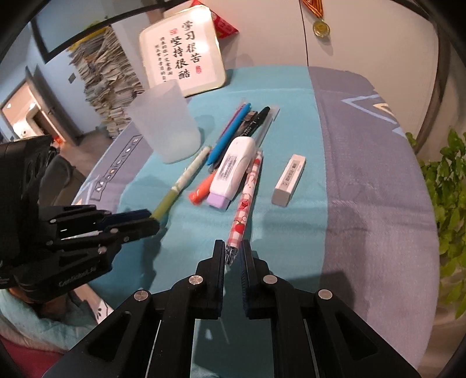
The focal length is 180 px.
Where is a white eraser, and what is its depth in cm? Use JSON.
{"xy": [289, 180], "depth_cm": 16.3}
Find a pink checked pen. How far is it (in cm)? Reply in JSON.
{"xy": [245, 201], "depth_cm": 15.3}
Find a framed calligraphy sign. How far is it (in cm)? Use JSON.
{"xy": [183, 49], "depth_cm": 29.7}
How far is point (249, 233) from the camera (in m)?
0.155
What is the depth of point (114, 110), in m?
1.093
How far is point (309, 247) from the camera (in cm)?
13.4
